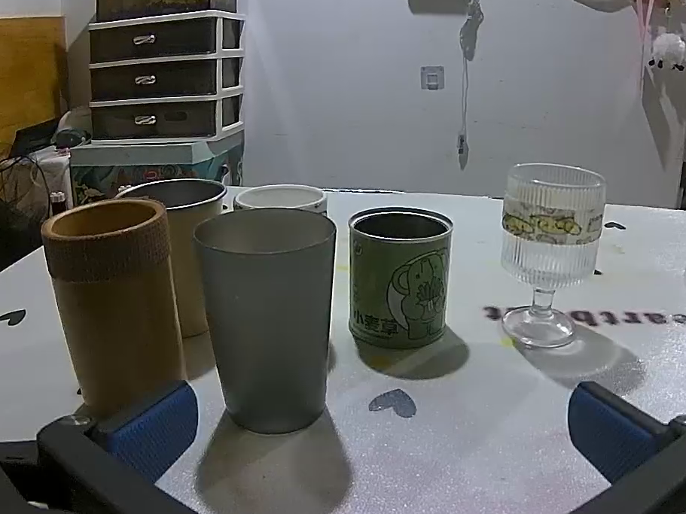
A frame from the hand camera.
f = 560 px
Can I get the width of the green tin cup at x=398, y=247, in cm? 6.6 cm
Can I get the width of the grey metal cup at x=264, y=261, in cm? 6.3 cm
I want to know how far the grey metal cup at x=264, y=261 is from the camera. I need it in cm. 25.5 cm
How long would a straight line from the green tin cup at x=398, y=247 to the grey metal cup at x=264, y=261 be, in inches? 5.0 in
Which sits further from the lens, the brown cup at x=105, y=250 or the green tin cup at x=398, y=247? the green tin cup
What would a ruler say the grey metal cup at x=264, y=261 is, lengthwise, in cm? 12.3 cm
